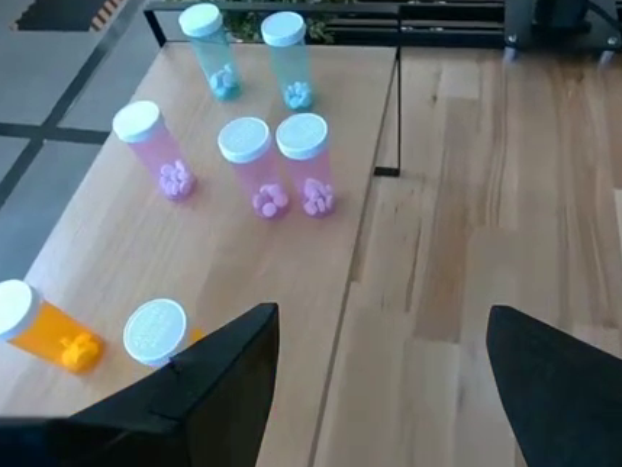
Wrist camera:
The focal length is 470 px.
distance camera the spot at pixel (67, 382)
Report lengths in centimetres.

The spot at pixel (67, 382) sits about 25.3 cm away.

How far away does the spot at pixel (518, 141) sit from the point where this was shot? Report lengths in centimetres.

It's about 47.2 cm away.

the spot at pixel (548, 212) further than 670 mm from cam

No

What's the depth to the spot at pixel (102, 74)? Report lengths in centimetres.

Maybe 217.8 cm.

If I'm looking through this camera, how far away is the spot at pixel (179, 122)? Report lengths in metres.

The spot at pixel (179, 122) sits about 0.350 m away.

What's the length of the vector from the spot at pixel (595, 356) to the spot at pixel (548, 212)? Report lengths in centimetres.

It comes to 39.0 cm.

